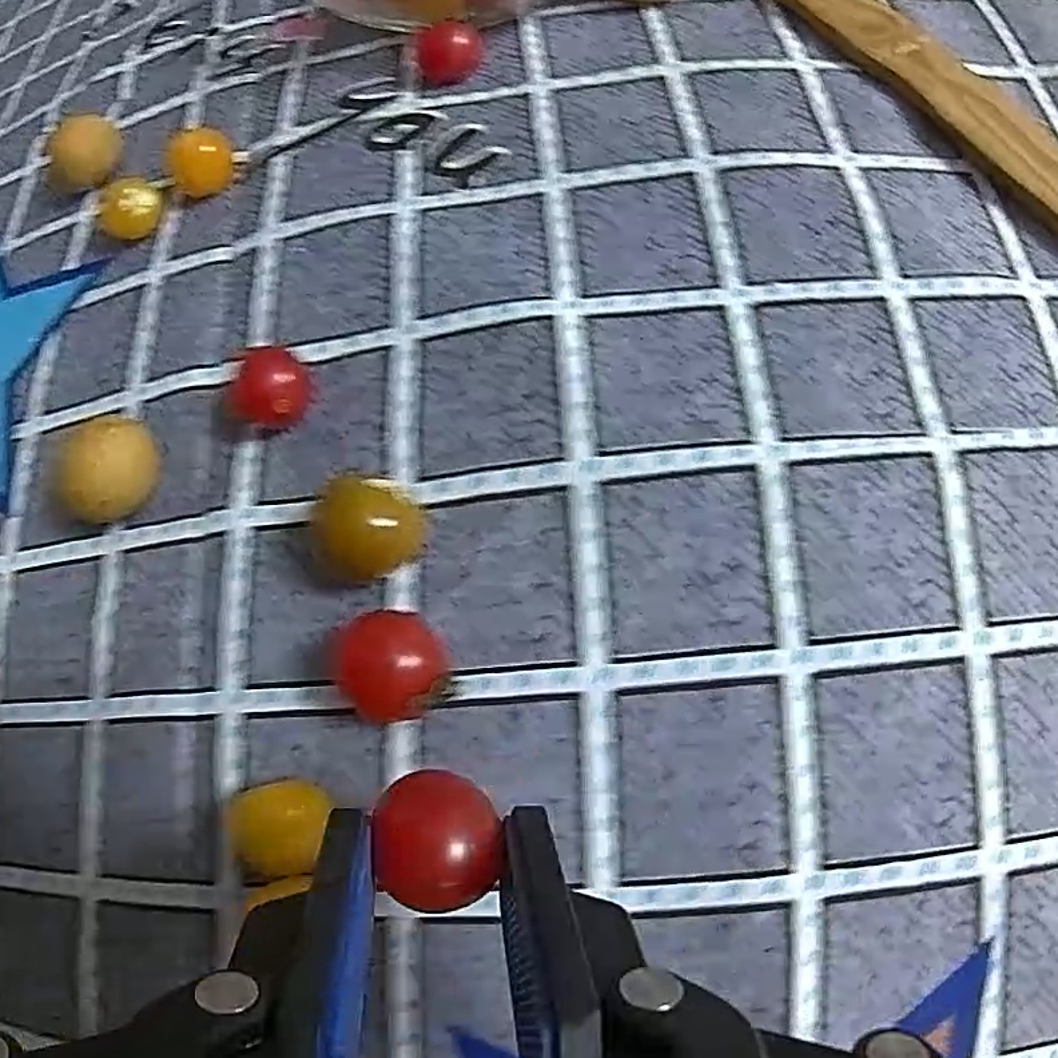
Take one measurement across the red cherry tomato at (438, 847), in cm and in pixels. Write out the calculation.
True size ≈ 2.1 cm
Edge pixels: (438, 770), (438, 911)
Apparent size = 911 - 770 = 141 px
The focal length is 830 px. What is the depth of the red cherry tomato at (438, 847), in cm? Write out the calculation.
Distance = focal length * true size / apparent size = 830 * 2.1 / 141 = 12.4 cm
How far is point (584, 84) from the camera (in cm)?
19.4
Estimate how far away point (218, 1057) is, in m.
0.067
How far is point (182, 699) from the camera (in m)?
0.181
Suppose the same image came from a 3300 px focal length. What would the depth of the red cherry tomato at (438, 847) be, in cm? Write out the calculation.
Distance = focal length * true size / apparent size = 3300 * 2.1 / 141 = 49.1 cm
